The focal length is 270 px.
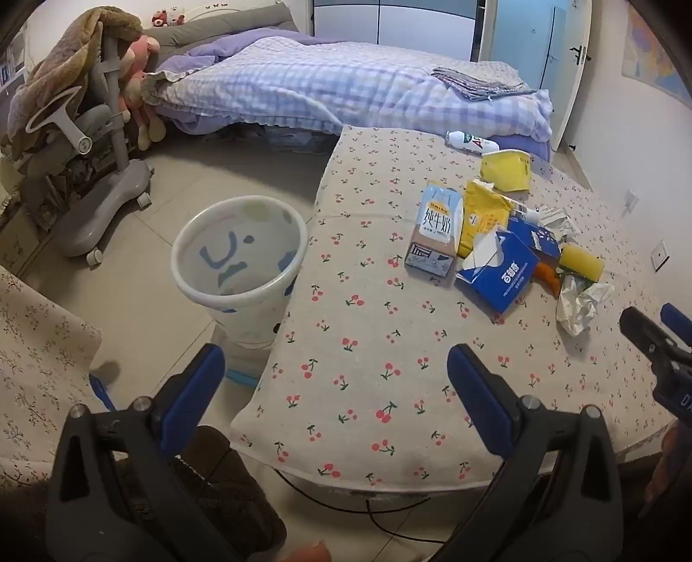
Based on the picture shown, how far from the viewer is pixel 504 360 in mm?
209

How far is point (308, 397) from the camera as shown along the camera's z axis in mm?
202

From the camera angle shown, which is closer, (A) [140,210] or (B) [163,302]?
(B) [163,302]

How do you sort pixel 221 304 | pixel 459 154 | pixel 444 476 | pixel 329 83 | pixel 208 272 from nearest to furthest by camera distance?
1. pixel 444 476
2. pixel 221 304
3. pixel 208 272
4. pixel 459 154
5. pixel 329 83

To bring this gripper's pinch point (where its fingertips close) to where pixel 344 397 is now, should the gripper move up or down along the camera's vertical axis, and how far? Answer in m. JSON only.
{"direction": "down", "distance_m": 0.066}

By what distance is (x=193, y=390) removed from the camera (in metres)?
0.07

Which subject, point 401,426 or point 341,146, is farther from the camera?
point 341,146

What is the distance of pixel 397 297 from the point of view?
25.6cm

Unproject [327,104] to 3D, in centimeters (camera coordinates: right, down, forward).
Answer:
(-2.3, -45.3, 61.6)

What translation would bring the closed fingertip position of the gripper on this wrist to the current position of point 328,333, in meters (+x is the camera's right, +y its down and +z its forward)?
(-0.006, 0.021, 0.107)

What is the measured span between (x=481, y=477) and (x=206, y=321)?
2.028ft

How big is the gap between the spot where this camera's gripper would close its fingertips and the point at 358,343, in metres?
0.10

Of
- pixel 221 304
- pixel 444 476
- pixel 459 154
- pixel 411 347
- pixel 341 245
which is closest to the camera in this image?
pixel 444 476

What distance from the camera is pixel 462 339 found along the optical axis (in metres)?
0.23

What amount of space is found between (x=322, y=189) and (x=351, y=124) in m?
0.35

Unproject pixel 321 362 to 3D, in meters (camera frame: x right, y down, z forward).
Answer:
(-0.012, 0.077, 0.221)

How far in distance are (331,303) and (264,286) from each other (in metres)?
0.08

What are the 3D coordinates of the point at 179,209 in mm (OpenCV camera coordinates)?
(-581, -236, 852)

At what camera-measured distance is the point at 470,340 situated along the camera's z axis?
224mm

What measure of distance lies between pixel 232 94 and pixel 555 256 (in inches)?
40.25

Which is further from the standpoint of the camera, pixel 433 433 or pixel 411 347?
pixel 411 347

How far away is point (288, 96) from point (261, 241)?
507mm

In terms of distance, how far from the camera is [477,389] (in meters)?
0.08

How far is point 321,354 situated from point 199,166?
115.6 centimetres

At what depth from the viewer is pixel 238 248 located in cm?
44.2

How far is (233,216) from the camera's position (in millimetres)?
391

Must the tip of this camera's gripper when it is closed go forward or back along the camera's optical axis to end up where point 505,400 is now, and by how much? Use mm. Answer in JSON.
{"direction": "back", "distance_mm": 67}
